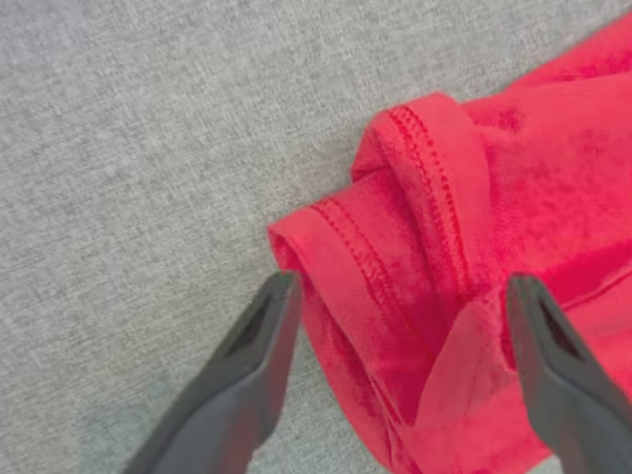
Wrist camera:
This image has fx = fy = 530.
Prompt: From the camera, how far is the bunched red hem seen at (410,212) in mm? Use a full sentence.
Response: Measured from the camera, the bunched red hem seen at (410,212) is 139 mm away.

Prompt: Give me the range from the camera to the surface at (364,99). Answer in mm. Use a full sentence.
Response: The estimated depth of the surface at (364,99) from the camera is 160 mm.

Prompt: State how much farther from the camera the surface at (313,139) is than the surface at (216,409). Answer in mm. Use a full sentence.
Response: The surface at (313,139) is more remote from the camera than the surface at (216,409) by 85 mm.

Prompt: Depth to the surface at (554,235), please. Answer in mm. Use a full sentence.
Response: Seen from the camera, the surface at (554,235) lies at a depth of 157 mm.

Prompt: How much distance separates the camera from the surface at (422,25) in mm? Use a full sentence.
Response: The surface at (422,25) has a depth from the camera of 159 mm.

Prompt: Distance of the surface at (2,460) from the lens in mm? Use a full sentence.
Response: The surface at (2,460) appears at a camera distance of 163 mm.

